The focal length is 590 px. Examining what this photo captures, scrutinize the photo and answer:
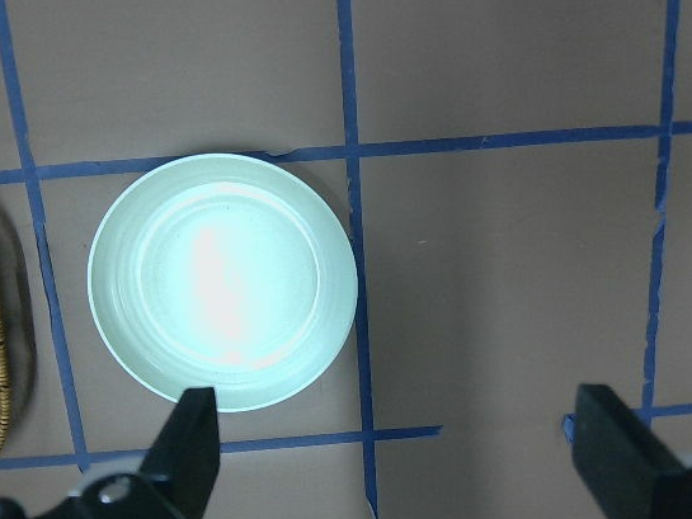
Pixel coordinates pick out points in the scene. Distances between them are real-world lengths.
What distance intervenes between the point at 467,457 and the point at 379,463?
0.251ft

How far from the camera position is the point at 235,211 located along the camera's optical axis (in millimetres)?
444

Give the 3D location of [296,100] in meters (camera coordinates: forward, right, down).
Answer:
(0.433, -0.036, -0.116)

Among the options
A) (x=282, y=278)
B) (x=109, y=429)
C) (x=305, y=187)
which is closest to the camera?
(x=305, y=187)

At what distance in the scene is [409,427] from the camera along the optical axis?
499mm

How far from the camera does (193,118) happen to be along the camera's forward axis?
1.421 feet

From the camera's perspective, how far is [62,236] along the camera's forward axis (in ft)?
1.478

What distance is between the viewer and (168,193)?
1.425ft

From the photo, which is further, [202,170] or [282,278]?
[282,278]

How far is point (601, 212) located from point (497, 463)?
0.752ft

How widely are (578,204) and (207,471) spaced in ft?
1.302

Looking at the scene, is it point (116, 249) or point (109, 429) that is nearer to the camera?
point (116, 249)

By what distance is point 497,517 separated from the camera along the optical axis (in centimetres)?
52.3

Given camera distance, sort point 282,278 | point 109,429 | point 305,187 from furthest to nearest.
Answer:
point 109,429 → point 282,278 → point 305,187

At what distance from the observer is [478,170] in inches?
17.72

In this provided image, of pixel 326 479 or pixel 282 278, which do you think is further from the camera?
pixel 326 479

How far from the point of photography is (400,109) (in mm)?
437

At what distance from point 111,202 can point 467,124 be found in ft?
0.894

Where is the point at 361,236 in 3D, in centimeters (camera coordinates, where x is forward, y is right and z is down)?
(45.9, 1.2, -1.8)

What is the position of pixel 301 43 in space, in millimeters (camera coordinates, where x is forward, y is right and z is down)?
(424, -32, -154)

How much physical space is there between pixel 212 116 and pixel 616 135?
30.2cm

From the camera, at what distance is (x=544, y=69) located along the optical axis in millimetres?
434

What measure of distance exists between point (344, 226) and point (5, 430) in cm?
29.8
